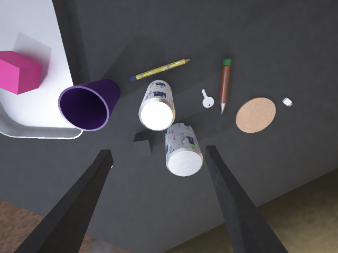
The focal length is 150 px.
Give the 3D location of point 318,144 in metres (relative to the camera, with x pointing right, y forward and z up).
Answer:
(0.422, 0.413, -0.051)

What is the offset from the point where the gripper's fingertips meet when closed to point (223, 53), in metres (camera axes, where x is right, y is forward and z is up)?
(0.119, 0.161, 0.173)

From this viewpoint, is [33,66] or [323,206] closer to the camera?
[33,66]

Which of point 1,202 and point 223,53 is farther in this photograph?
point 1,202

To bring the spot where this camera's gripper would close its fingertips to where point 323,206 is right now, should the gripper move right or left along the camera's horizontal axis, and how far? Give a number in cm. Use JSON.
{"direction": "right", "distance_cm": 46.0}

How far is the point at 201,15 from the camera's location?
26.5 cm

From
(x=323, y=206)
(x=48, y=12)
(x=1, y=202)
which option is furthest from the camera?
(x=1, y=202)

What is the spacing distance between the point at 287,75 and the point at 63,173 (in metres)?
0.632

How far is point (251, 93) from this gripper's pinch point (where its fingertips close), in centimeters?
30.0

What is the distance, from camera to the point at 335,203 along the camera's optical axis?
41.5 cm

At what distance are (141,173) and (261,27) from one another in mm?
454

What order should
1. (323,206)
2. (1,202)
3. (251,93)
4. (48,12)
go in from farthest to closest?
(1,202), (323,206), (251,93), (48,12)

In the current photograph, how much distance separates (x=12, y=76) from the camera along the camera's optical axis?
0.251m

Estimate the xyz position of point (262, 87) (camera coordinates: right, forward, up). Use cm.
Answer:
(21.2, 33.1, 8.8)

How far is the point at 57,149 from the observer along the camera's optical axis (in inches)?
15.44

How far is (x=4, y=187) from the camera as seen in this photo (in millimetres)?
454

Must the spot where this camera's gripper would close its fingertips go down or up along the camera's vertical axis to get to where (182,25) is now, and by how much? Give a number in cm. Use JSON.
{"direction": "up", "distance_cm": 21.3}

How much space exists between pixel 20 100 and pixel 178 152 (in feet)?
1.194

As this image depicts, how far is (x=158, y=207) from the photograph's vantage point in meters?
0.526

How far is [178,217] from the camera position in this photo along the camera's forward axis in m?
0.558

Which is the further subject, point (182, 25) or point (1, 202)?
point (1, 202)

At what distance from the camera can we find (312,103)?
35.2 cm

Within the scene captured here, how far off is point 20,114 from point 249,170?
62.4 centimetres

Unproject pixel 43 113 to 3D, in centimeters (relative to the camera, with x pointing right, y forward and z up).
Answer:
(-29.0, 33.9, 3.1)

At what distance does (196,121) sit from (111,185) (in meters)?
0.335

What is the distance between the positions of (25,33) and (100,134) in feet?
0.768

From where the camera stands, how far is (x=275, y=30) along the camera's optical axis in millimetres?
279
